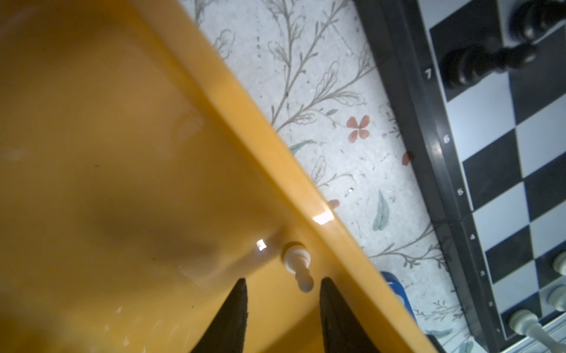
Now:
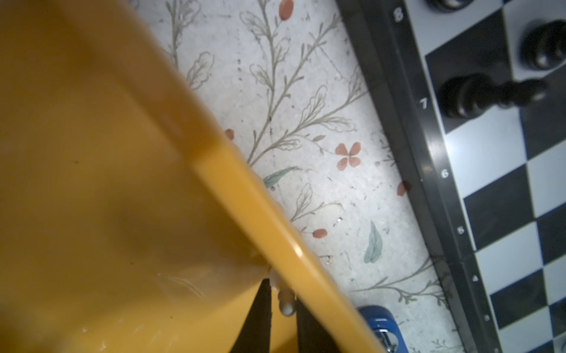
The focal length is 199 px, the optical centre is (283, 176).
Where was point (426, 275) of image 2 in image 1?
[428, 240]
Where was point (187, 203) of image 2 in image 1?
[210, 178]
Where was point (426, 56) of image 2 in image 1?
[430, 30]
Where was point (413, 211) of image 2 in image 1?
[416, 179]
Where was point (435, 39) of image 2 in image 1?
[438, 14]
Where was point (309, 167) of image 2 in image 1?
[323, 140]
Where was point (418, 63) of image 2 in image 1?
[423, 37]
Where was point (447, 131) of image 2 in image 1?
[448, 99]
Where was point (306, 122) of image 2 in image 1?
[320, 96]
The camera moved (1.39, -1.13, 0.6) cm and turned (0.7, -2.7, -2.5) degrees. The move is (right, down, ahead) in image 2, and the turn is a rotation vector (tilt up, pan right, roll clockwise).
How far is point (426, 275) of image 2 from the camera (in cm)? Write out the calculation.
In image 1: (428, 240)
Lens distortion: small, but non-square pixels can throw off triangulation
Depth by eye ≈ 12.5 cm
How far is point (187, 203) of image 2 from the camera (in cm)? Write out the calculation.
In image 1: (210, 178)
Lens distortion: small
Corrected for the turn = (210, 178) rotated by (-0.7, 2.7, 2.5) degrees = (220, 177)
Shift in x = 220 - 187 = 33 px
Pixels from centre = 220 - 283 = -63 px
Depth = (focal length × move right - pixels from centre × move ahead) / shift = (199 × 1.39 - (-63) × 0.6) / 33 = (276.61 - (-37.8)) / 33 = 314.41 / 33 = 9.5 cm
